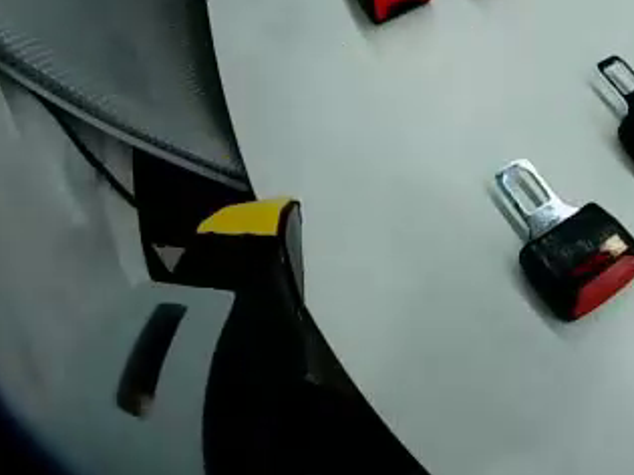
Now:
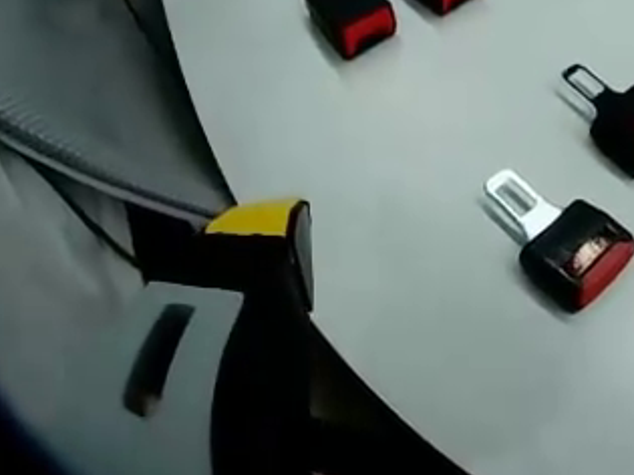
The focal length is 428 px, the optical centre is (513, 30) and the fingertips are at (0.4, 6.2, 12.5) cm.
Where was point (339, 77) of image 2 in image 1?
[366, 43]
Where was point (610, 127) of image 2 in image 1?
out of view
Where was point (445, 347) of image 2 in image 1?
[435, 341]
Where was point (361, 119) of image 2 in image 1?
[382, 89]
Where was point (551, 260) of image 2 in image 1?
[551, 264]
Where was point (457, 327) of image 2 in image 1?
[449, 321]
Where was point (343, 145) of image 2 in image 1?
[360, 115]
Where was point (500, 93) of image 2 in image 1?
[530, 77]
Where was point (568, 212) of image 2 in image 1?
[578, 215]
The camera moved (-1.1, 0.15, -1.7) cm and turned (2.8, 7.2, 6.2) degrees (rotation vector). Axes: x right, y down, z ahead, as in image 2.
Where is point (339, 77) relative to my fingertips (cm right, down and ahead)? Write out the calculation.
Match in image 1: (366, 43)
Lens distortion: too large to triangulate
Estimated depth ≈ 30.4 cm
Right of the camera ≈ -13.2 cm
Down from the camera ≈ 3.6 cm
From the fingertips = (right, down, depth) - fingertips = (-13.2, 3.6, 30.4) - (0.4, 6.2, 12.5) = (-13.6, -2.6, 17.9) cm
Between the fingers? no
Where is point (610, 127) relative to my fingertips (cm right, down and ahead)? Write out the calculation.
Match in image 1: out of view, so can't triangulate
Estimated depth ≈ 27.0 cm
Right of the camera ≈ 6.4 cm
Down from the camera ≈ 6.4 cm
From the fingertips = (right, down, depth) - fingertips = (6.4, 6.4, 27.0) - (0.4, 6.2, 12.5) = (6.0, 0.2, 14.5) cm
Between the fingers? no
